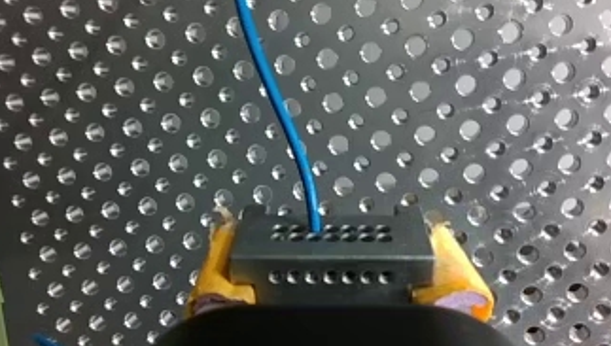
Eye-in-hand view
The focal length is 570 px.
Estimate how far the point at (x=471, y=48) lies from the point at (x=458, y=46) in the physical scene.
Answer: 0.6 cm
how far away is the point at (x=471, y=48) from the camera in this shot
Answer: 24.7 cm
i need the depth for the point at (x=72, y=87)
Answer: 28.4 cm
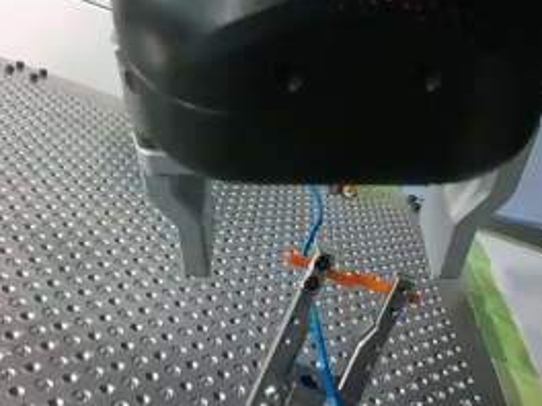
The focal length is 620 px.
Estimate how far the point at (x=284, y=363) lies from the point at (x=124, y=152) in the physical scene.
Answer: 49.6 cm
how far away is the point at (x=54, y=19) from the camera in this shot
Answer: 120.1 cm
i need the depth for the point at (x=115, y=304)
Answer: 40.2 cm
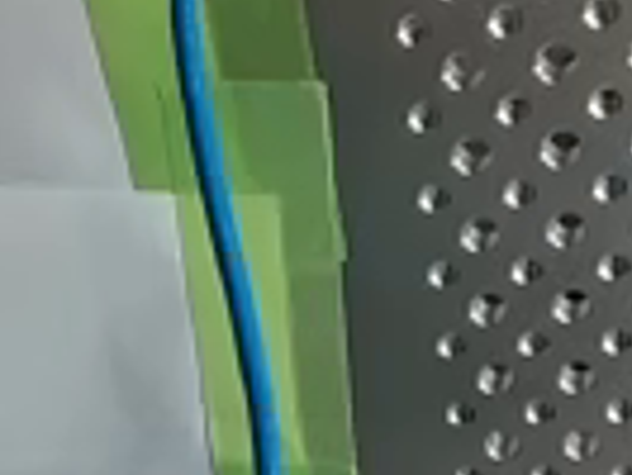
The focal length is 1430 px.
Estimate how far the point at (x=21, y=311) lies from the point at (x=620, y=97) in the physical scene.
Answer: 16.6 cm
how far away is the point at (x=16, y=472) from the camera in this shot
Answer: 41.6 cm
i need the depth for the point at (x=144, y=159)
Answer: 35.1 cm
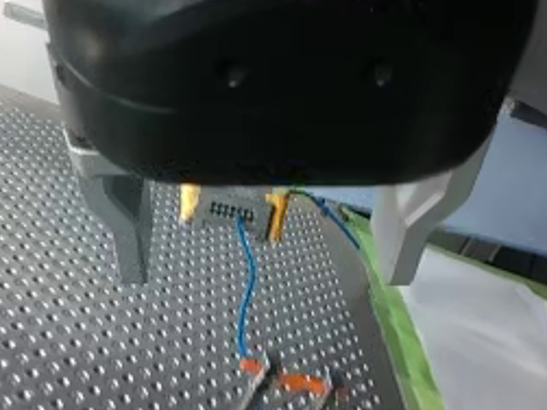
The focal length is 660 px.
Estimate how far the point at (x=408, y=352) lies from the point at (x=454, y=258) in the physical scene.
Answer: 32.8 cm
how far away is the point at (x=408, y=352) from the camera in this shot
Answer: 62.8 cm
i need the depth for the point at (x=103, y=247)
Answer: 56.5 cm
